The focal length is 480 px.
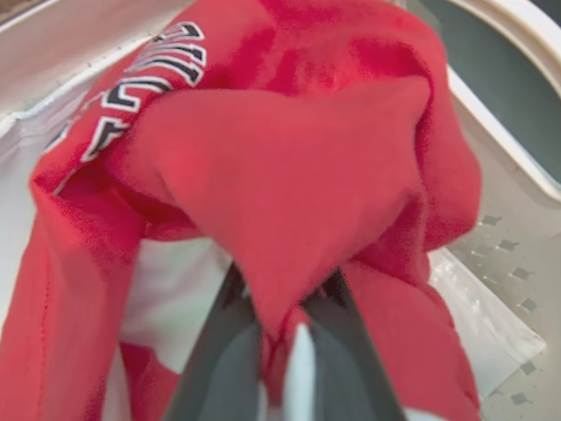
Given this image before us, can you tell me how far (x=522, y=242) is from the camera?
0.193 meters

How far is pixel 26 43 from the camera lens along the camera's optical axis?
0.553 ft

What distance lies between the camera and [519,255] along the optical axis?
0.195 meters

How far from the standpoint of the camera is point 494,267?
0.675 feet

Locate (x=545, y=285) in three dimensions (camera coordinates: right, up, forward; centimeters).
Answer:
(10.7, -3.0, 18.8)

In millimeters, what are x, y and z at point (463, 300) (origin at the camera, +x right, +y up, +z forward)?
(85, -42, 218)

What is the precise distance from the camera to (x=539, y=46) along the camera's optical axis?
0.472 feet

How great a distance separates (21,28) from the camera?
16.3 centimetres

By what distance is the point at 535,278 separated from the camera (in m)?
0.191

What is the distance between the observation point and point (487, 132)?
0.605ft

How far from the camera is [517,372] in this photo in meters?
0.189
